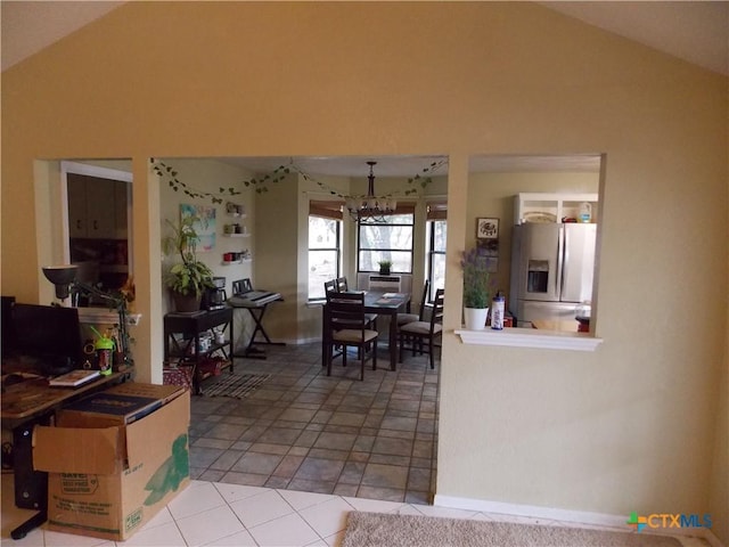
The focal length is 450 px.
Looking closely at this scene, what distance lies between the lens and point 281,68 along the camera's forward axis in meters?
2.61

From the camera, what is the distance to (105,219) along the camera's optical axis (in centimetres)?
382

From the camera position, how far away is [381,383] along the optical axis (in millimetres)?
4738

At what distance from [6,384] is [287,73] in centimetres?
245

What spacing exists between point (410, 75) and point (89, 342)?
258 cm

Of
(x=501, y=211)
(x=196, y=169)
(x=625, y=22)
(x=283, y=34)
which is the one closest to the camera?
(x=625, y=22)

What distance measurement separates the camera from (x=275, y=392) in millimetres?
4422

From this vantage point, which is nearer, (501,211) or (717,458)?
(717,458)

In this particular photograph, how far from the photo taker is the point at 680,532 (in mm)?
2416

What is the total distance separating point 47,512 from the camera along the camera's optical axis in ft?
7.98

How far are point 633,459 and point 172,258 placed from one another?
162 inches

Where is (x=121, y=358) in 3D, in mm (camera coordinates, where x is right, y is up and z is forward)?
(-1560, -544, 2863)

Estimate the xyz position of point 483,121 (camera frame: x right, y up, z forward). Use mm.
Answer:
(652, 833, 2445)

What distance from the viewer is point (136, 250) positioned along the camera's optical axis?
9.37ft

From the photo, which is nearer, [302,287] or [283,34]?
[283,34]

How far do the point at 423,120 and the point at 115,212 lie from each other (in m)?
2.76

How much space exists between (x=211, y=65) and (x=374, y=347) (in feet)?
11.3

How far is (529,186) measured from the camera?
561 cm

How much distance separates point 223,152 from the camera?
271 cm

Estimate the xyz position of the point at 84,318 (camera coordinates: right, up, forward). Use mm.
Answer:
(-1880, -303, 3002)

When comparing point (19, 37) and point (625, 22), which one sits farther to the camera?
point (19, 37)

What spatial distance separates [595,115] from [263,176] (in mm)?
4753

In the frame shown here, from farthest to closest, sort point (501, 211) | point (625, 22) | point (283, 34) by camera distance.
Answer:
1. point (501, 211)
2. point (283, 34)
3. point (625, 22)
